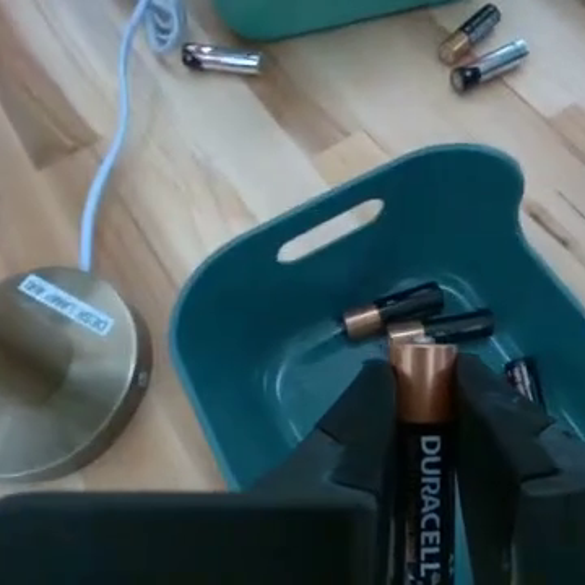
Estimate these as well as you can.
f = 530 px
**Question:** Looking at the copper-topped battery @ (x=421, y=359), how wide is it?
**Answer:** approx. 0.010 m

**Question:** The teal bin @ (x=262, y=351) is how far from the camera?
**Answer:** approx. 0.235 m

**Question:** distance camera the copper-topped battery @ (x=421, y=359)
**Answer:** approx. 0.095 m

